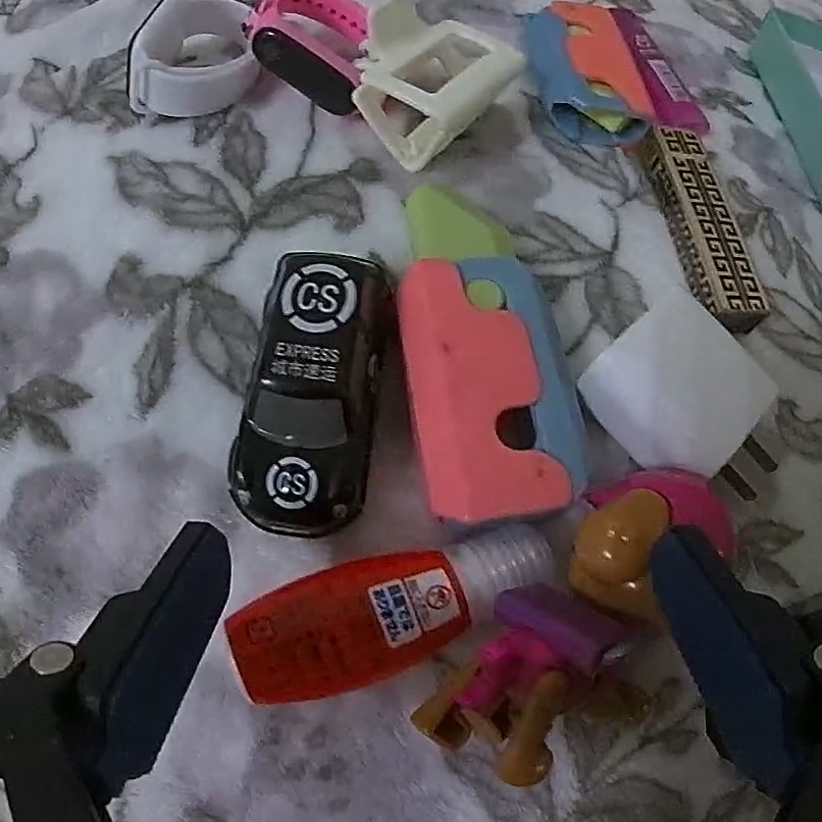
**Applying a synthetic depth-of-field filter focused right near the lens, which would lose less detail, the pink watch located at (289,52) or the red bottle located at (346,627)?**
the red bottle

**A robot ignoring depth compares the image sizes of the red bottle located at (346,627) and the pink watch located at (289,52). Would it overestimate or underestimate the true size of the pink watch located at (289,52) relative to the red bottle located at (346,627)?**
underestimate

